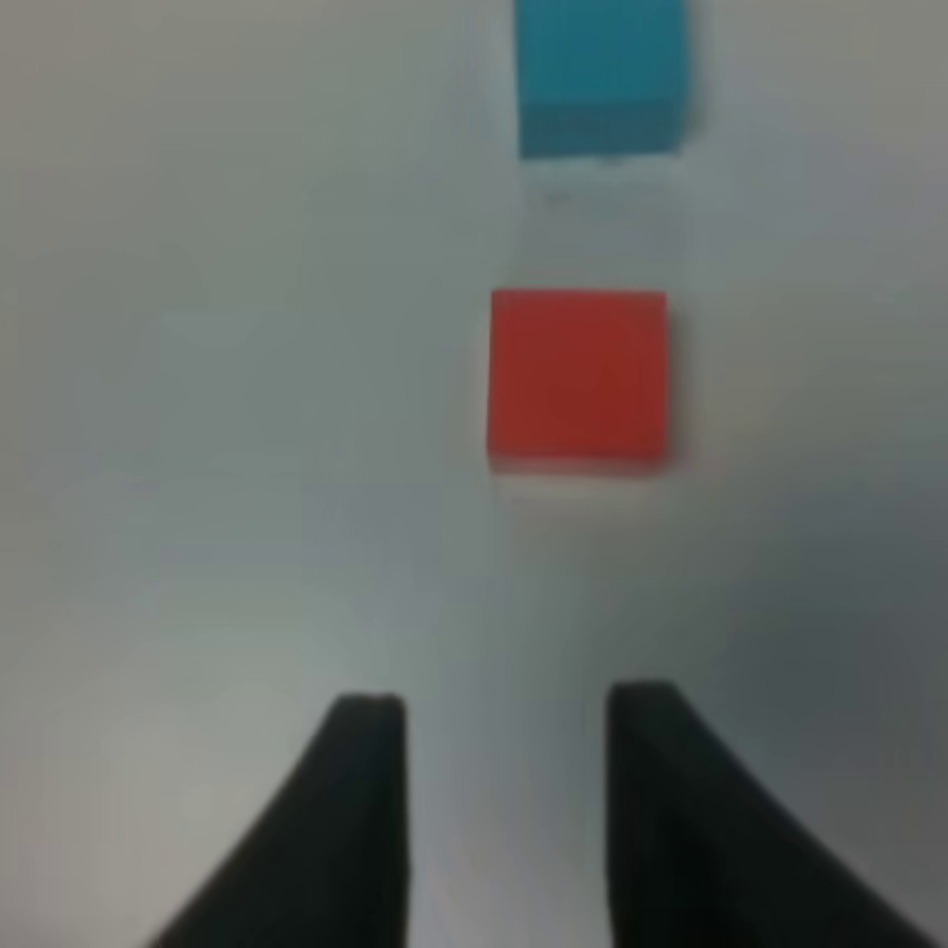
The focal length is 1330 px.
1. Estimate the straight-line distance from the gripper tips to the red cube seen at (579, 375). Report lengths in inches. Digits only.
7.6
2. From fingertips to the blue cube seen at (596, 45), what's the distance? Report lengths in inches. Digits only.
9.3
